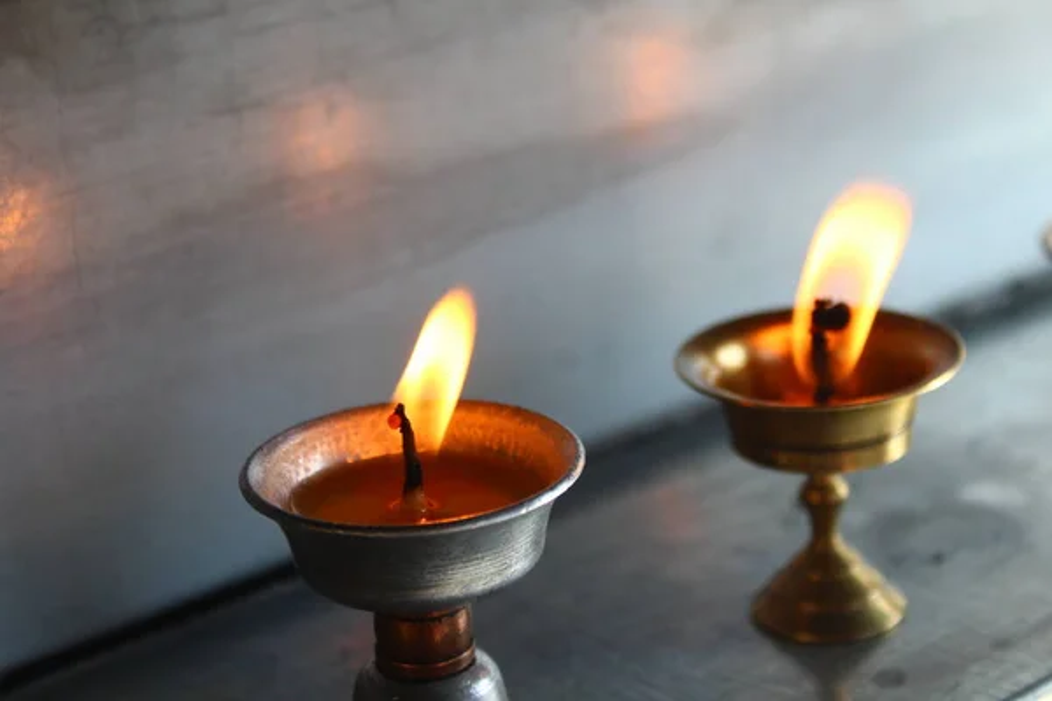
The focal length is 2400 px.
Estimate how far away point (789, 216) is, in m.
0.652
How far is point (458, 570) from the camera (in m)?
0.428
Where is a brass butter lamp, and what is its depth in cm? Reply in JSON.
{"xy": [830, 405], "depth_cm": 49.3}
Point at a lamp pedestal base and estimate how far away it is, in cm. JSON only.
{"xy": [828, 582], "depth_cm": 52.7}
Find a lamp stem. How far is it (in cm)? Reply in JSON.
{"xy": [824, 509], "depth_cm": 52.4}
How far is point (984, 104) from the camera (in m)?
0.694
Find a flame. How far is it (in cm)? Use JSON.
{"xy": [851, 270], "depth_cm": 64.3}
